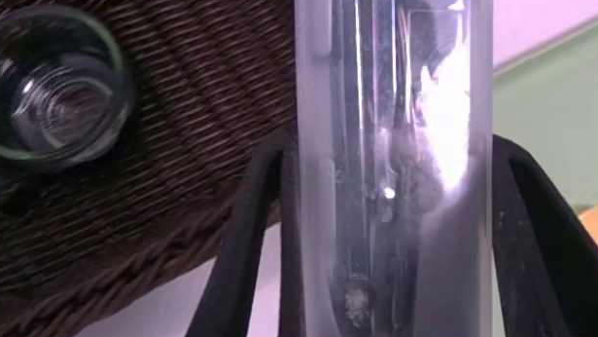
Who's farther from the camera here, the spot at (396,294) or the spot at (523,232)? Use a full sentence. Comparing how far the spot at (396,294) and the spot at (523,232) are from the camera, the farther is the spot at (396,294).
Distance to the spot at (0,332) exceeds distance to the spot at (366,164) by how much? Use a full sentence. The additional distance from the camera to the spot at (0,332), beyond the spot at (366,164), is 0.085 m.
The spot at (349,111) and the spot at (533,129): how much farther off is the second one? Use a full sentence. From the camera, the spot at (533,129) is more distant than the spot at (349,111) by 0.188 m.
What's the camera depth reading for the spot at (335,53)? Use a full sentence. The spot at (335,53) appears at a camera distance of 0.145 m.
